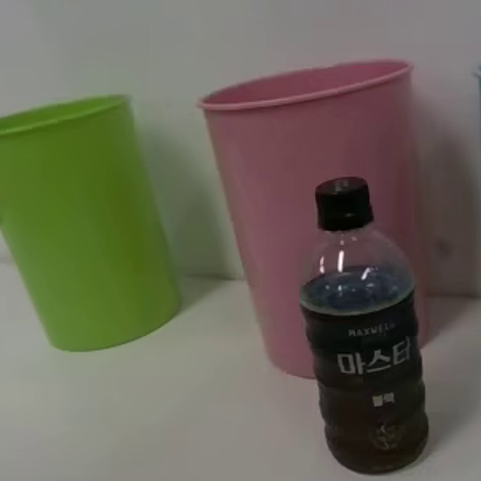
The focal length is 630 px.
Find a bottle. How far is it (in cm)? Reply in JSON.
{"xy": [362, 330], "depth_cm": 34.8}
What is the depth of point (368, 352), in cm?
35.5
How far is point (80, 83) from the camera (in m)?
0.69
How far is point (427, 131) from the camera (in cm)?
53.9
